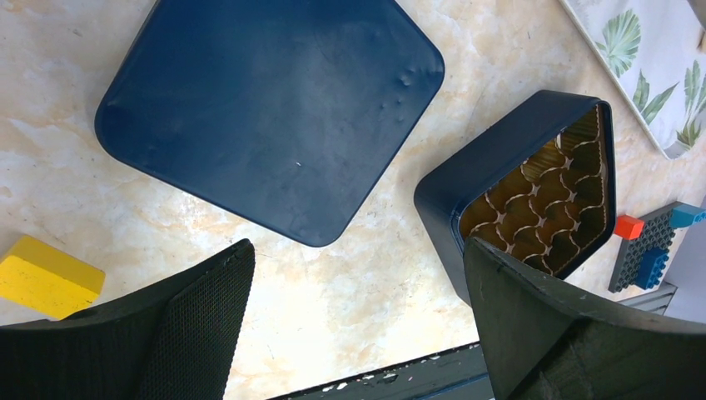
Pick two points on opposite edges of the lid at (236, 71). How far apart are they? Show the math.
Physical size ~ 18.9 cm
Edge pixels: (142, 28), (400, 147)
Size in the image = sqrt((400 - 142)**2 + (147 - 28)**2) = 284 px
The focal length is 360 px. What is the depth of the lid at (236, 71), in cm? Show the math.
Depth = focal length * physical size / size in the image = 360 * 18.9 / 284 = 24.0 cm
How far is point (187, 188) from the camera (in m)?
0.236
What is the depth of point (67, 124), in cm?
20.2
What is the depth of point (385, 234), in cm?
33.5
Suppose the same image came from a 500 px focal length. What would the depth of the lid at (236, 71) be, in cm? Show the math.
Depth = focal length * physical size / size in the image = 500 * 18.9 / 284 = 33.3 cm
